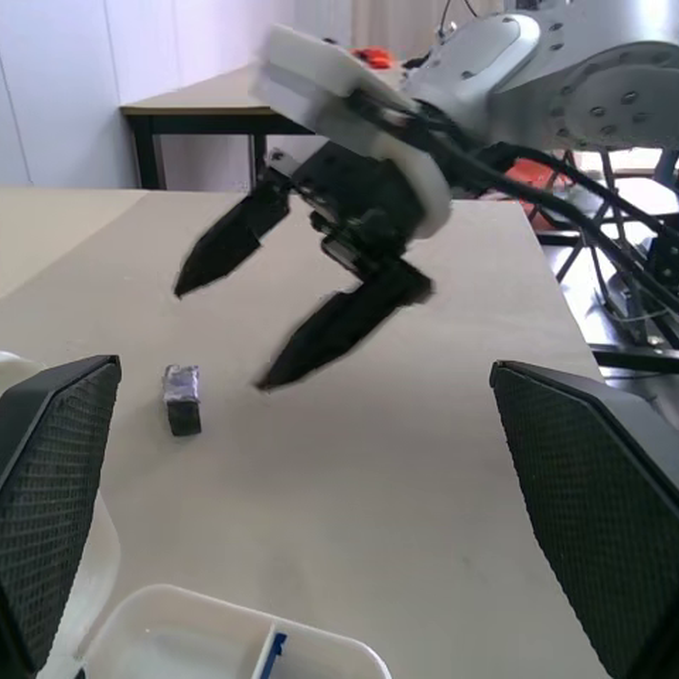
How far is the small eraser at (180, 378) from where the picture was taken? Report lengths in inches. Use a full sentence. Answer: Seen from the camera, the small eraser at (180, 378) lies at a depth of 10.9 inches.
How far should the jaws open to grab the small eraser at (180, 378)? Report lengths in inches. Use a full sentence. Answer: The small eraser at (180, 378) is approximately 0.6 inches in width.
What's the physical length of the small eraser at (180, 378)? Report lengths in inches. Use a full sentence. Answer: Physically, the small eraser at (180, 378) is about 1.4 inches in length.
